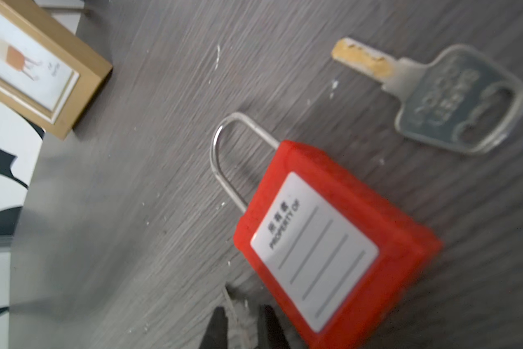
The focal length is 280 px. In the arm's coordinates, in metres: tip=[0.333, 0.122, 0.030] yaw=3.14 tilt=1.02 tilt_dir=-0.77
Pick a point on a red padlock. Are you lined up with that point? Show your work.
Red padlock: pixel (337, 252)
Going straight down, the gripper lands at: (273, 309)
Gap right in the image ≈ 0.040 m
Gap up in the image ≈ 0.024 m
Image right, in the arm's axes = (cos(yaw), sin(yaw)) = (cos(3.14), sin(3.14)) = (-1.000, 0.002)
Image up, in the arm's axes = (-sin(yaw), cos(yaw)) = (-0.002, -1.000)
Move = gap right × image right + gap up × image up = 0.040 × (-1.000, 0.002) + 0.024 × (-0.002, -1.000) = (-0.040, -0.024) m
Target = tip + move = (0.333, 0.122) + (-0.040, -0.024) = (0.293, 0.098) m
Distance to move = √((-0.040)² + (-0.024)²) = 0.047 m
Lined up (within 0.02 m)? 0.047 ≥ 0.02, so no
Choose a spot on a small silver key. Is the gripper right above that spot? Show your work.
Small silver key: pixel (447, 92)
Going straight down, the gripper lands at: (273, 309)
Gap right in the image ≈ 0.062 m
Gap up in the image ≈ 0.061 m
Image right, in the arm's axes = (cos(yaw), sin(yaw)) = (cos(3.14), sin(3.14)) = (-1.000, 0.002)
Image up, in the arm's axes = (-sin(yaw), cos(yaw)) = (-0.002, -1.000)
Move = gap right × image right + gap up × image up = 0.062 × (-1.000, 0.002) + 0.061 × (-0.002, -1.000) = (-0.062, -0.061) m
Target = tip + move = (0.333, 0.122) + (-0.062, -0.061) = (0.271, 0.061) m
Distance to move = √((-0.062)² + (-0.061)²) = 0.087 m
Lined up (within 0.02 m)? 0.087 ≥ 0.02, so no
